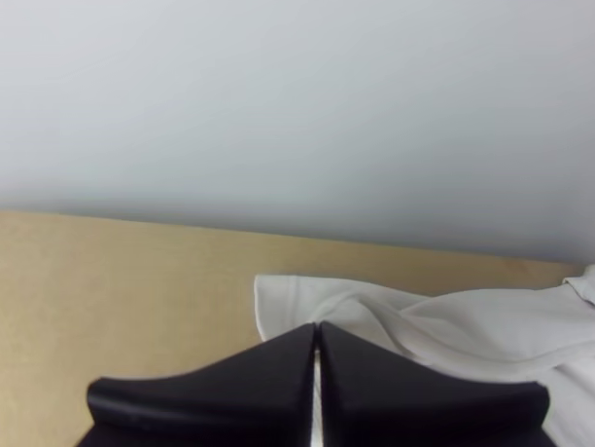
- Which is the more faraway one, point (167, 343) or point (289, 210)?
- Point (289, 210)
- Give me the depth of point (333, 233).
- 17.7 inches
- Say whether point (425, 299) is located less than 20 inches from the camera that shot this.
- Yes
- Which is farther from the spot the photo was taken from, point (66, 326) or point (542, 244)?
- Point (542, 244)
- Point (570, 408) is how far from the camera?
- 7.1 inches
